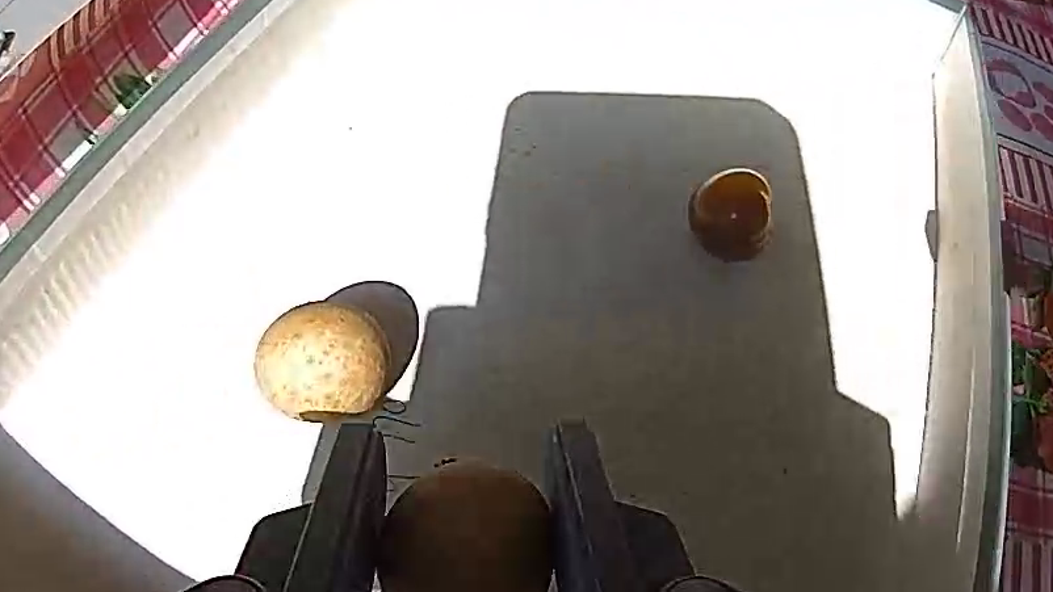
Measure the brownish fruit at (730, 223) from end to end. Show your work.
Real size ≈ 2.2 cm
Endpoints: (730, 169), (730, 260)
Apparent size = 260 − 169 = 91 px
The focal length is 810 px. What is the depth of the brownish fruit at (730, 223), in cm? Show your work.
Depth = focal length × real size ÷ apparent size = 810 × 2.2 ÷ 91 = 19.6 cm
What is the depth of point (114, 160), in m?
0.179
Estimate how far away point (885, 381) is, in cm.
17.7
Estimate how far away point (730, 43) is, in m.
0.257
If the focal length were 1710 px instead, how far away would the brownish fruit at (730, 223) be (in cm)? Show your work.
Depth = focal length × real size ÷ apparent size = 1710 × 2.2 ÷ 91 = 41.3 cm
